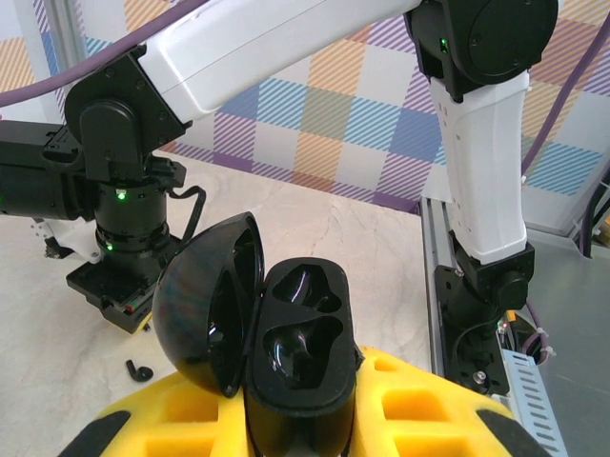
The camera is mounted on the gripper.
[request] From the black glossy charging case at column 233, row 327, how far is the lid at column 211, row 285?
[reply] 10 mm
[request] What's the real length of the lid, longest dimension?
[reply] 35 mm
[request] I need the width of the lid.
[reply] 21 mm
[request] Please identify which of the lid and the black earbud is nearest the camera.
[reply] the lid
